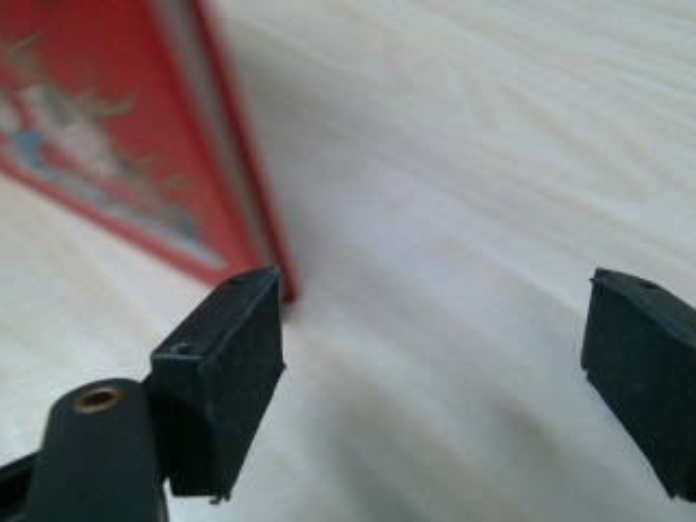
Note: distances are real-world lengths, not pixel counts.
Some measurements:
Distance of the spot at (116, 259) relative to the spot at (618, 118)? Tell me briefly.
Straight line: 18.1 centimetres.
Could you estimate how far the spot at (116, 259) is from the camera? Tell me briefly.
15.4 centimetres.
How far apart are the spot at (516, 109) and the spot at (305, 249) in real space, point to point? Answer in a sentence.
That's roughly 9.7 centimetres.
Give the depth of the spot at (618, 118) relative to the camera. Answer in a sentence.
It's 16.8 centimetres away.
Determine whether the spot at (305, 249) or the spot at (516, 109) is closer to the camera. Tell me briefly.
The spot at (305, 249), by the look of it.
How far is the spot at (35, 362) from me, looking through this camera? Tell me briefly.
Roughly 13.7 centimetres.
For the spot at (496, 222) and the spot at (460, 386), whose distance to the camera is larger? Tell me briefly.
The spot at (496, 222), I'd say.
